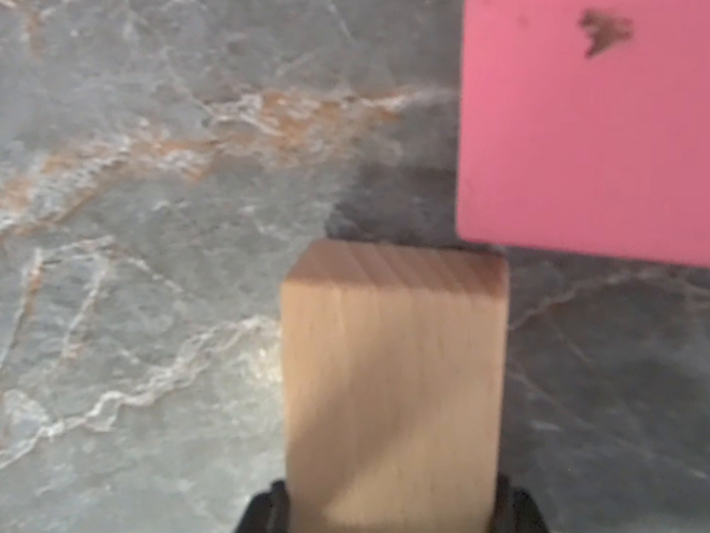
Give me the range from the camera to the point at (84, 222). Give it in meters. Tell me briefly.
Somewhere near 0.111m.

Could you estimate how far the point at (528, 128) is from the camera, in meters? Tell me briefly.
0.070m from the camera.

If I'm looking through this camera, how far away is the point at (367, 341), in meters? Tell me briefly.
The camera is 0.085m from the point at (367, 341).

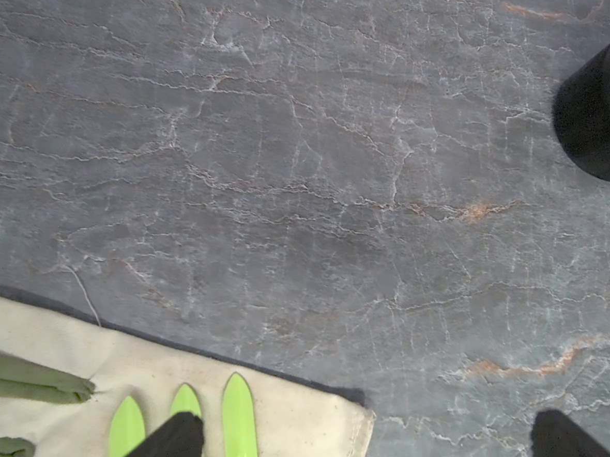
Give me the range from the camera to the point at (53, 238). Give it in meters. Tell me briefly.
Somewhere near 0.224m.

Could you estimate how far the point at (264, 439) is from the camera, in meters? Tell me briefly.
0.199m from the camera.

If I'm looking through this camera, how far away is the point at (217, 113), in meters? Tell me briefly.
The camera is 0.240m from the point at (217, 113).

